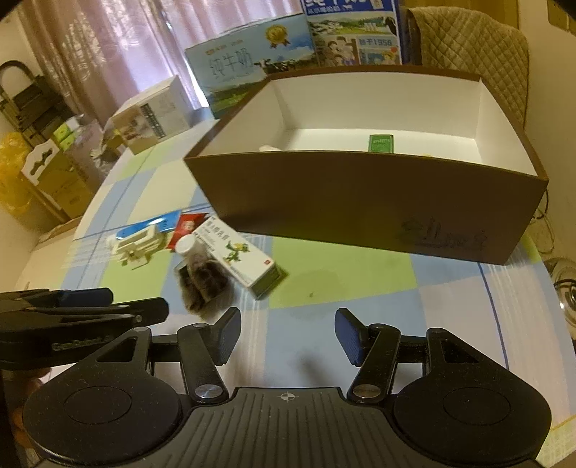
Where in the image can you see a brown box? Answer "none" if you can't see it.
(360, 205)
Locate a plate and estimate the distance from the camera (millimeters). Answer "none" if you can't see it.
none
